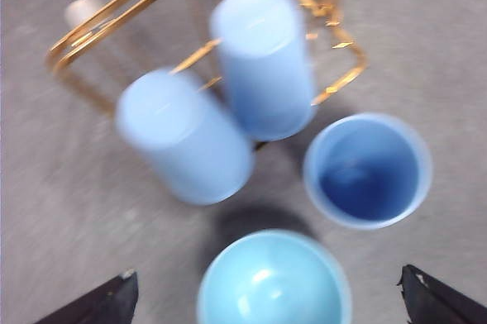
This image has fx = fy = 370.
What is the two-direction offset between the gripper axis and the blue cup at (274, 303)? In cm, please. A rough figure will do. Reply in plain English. Correction is 0 cm to the right and 15 cm down.
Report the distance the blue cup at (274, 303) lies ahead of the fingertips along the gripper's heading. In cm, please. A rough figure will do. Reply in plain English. About 18 cm.
